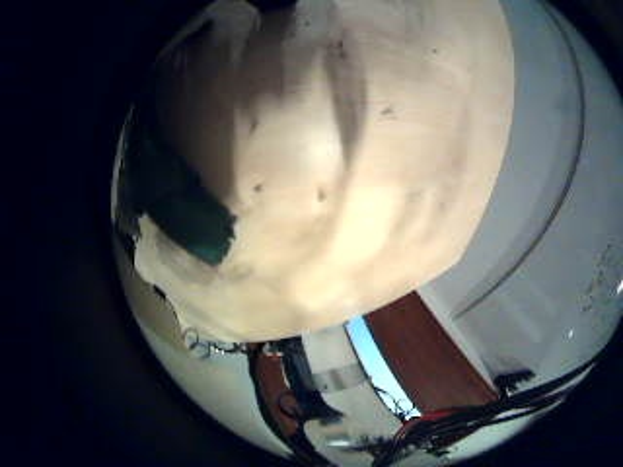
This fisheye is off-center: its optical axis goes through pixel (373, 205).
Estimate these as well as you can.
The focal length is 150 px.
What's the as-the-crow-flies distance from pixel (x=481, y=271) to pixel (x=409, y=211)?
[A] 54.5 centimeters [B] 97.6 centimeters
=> [B] 97.6 centimeters
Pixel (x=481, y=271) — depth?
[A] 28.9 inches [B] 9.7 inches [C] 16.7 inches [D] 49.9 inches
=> [A] 28.9 inches
